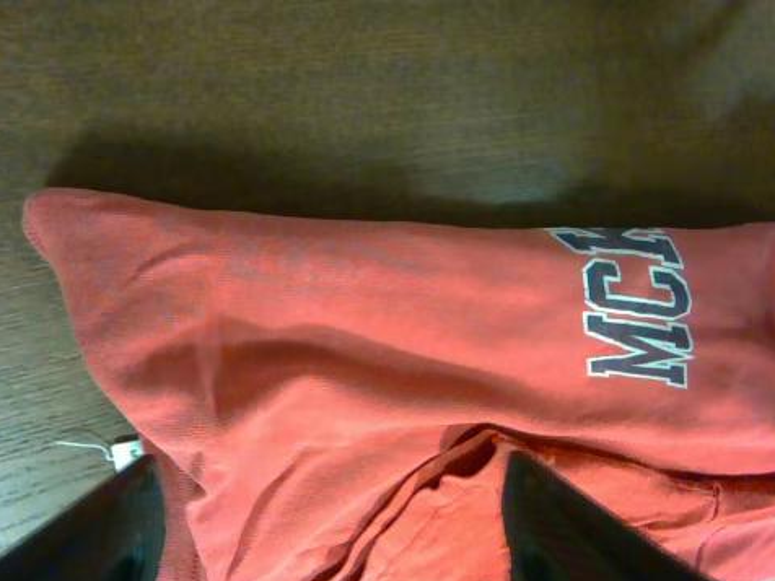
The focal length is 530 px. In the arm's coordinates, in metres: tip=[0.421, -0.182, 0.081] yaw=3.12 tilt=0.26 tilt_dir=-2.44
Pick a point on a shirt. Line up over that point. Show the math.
Shirt: at (352, 358)
Spot straight below the gripper: (291, 344)
Gap right in the image ≈ 0.018 m
Gap up in the image ≈ -0.006 m
Image right, in the arm's axes = (cos(yaw), sin(yaw)) = (cos(3.12), sin(3.12)) = (-1.000, 0.022)
Image up, in the arm's axes = (-sin(yaw), cos(yaw)) = (-0.022, -1.000)
Move = gap right × image right + gap up × image up = 0.018 × (-1.000, 0.022) + (-0.006) × (-0.022, -1.000) = (-0.018, 0.006) m
New position = tip + move = (0.421, -0.182) + (-0.018, 0.006) = (0.403, -0.176) m
Distance to move = √((-0.018)² + 0.006²) = 0.019 m
Lined up before moving (within 0.02 m)? 0.019 < 0.02, so yes
